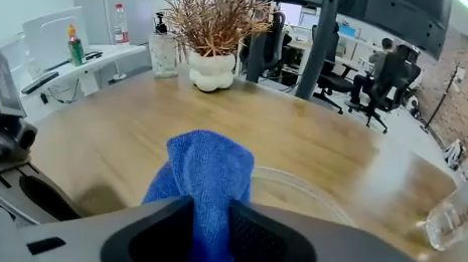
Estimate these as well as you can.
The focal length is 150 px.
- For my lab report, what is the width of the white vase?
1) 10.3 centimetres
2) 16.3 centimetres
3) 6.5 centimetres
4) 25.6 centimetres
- 1
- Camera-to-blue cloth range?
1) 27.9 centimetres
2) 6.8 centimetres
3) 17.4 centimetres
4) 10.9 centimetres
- 4
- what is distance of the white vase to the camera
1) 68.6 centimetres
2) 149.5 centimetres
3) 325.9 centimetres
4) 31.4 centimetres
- 4
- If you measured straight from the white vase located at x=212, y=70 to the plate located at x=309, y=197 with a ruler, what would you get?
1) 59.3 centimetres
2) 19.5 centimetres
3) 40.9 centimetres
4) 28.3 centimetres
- 4
